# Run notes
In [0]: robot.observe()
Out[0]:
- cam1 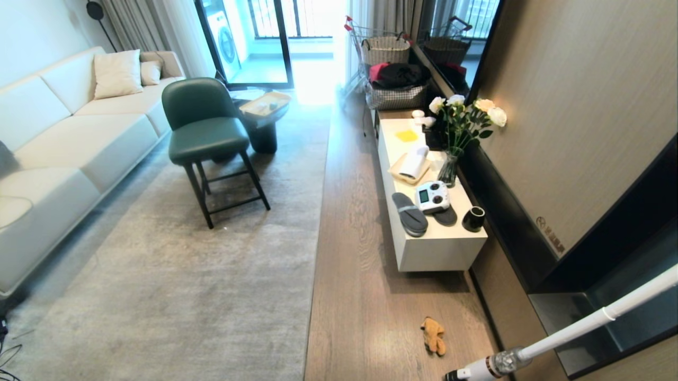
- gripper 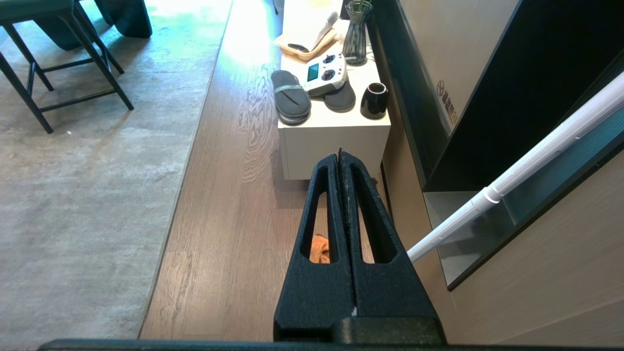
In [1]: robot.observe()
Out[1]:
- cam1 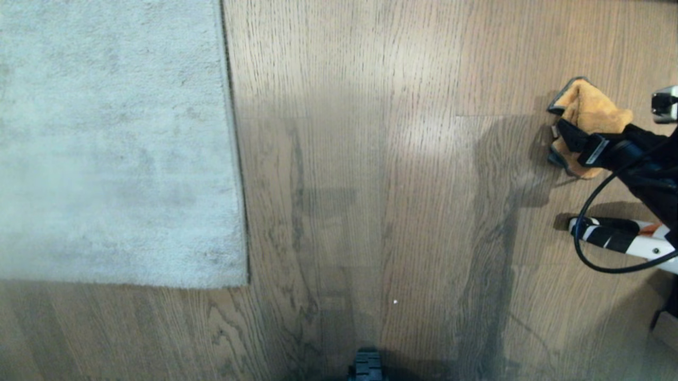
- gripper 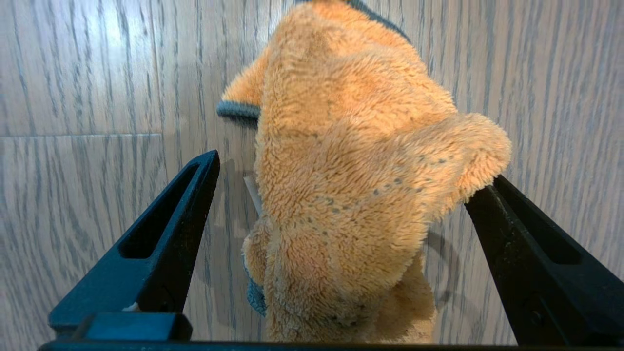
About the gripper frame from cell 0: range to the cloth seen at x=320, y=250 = 1.14 m
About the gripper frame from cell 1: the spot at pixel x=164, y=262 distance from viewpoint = 0.07 m
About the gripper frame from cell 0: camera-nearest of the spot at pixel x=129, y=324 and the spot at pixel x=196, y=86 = The spot at pixel x=129, y=324
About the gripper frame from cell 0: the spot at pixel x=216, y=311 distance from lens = 1.08 m
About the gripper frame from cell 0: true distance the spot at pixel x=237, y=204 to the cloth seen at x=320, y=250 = 0.43 m
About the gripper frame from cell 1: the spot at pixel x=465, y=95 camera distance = 0.16 m
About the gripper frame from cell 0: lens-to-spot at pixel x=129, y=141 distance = 1.56 m
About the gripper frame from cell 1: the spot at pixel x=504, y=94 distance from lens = 0.16 m
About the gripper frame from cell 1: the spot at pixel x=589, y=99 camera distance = 0.16 m
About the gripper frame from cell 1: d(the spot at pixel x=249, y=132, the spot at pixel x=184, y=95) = 0.04 m
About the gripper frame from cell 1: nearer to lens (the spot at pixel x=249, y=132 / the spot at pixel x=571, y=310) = The spot at pixel x=571, y=310
